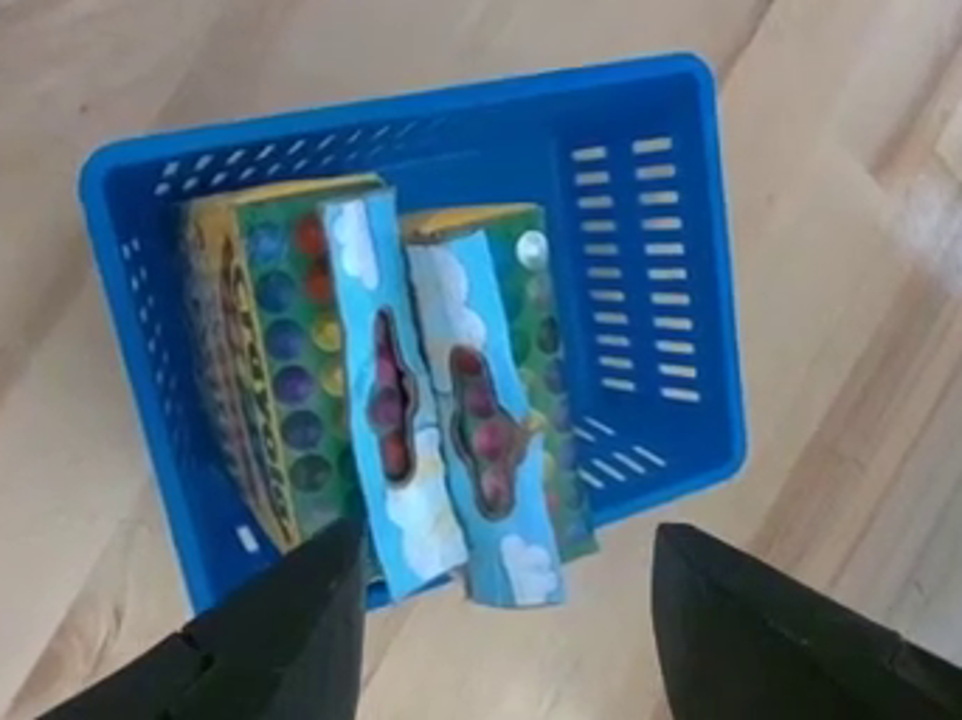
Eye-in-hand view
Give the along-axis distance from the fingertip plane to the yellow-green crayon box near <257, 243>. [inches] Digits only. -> 2.0
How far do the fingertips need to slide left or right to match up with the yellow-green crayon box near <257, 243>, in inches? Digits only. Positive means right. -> -1.6
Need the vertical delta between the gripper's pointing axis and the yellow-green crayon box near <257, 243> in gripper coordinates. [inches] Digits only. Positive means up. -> 1.1
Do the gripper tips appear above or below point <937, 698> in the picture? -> above
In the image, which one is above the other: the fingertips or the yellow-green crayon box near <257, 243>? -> the yellow-green crayon box near <257, 243>
